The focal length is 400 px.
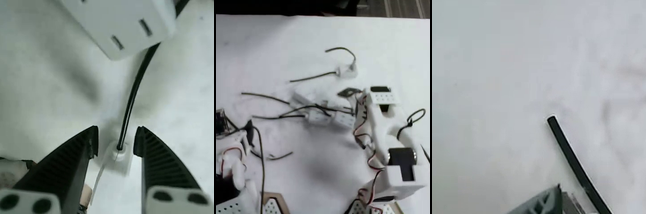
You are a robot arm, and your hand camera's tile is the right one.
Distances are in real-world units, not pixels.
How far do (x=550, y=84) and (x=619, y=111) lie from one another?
0.155 ft

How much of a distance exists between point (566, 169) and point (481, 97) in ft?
0.245

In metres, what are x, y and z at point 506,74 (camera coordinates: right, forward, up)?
(-0.020, 0.261, 0.020)

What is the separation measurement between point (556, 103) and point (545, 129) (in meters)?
0.018

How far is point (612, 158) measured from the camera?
8.51 inches

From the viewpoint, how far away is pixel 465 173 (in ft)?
0.751

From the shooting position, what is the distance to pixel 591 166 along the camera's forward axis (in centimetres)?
21.6

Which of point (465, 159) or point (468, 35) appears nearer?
point (465, 159)

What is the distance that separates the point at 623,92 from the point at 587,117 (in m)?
0.027

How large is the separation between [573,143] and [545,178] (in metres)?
0.026

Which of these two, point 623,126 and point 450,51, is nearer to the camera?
point 623,126

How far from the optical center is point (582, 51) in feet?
0.854

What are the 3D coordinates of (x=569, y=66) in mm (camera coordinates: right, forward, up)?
(19, 256, 26)

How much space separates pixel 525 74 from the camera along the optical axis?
0.259 meters

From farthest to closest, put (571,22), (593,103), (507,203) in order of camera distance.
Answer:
(571,22), (593,103), (507,203)

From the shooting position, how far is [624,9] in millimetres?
274

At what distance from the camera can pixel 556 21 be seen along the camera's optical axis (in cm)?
27.9

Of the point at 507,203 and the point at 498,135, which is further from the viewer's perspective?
the point at 498,135

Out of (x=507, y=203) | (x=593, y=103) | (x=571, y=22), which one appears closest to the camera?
(x=507, y=203)

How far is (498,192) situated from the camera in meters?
0.219

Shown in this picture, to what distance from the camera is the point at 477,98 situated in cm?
25.6

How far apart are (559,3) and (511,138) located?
10.9cm

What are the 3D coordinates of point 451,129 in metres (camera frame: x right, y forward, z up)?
(-0.051, 0.246, -0.013)
